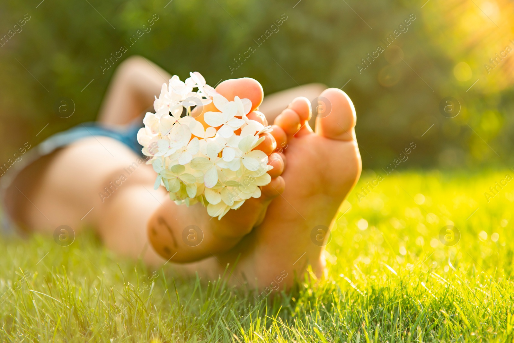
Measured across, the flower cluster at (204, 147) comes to 13.0 centimeters.
